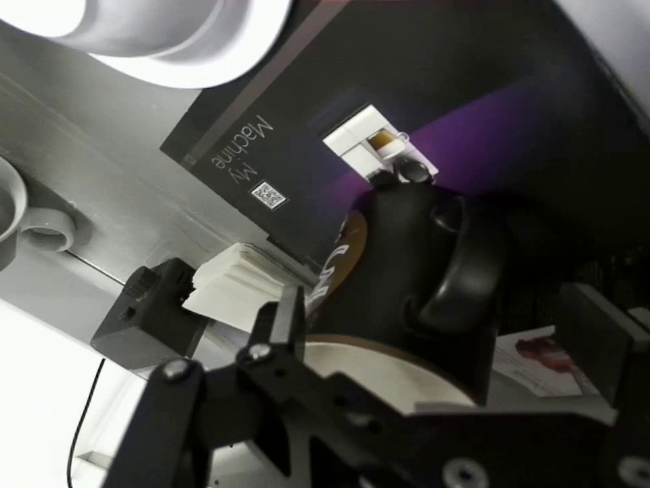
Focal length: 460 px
How far off is the point at (x=541, y=127) from whoever took this picture? Answer in a sentence. -> I'd say 6.7 inches.
How far off is the point at (x=181, y=334) from whoever took this picture? Answer in a sentence. -> I'd say 14.9 inches.
How far off is the point at (x=170, y=113) from whoever took this picture? Answer in a sentence. -> I'd say 9.8 inches.
How far off is the point at (x=622, y=41) from whoever took this picture? Answer in a sentence. -> I'd say 5.4 inches.
How far off is the point at (x=510, y=437) from whoever took this picture? Answer in a sentence. -> I'd say 3.2 inches.
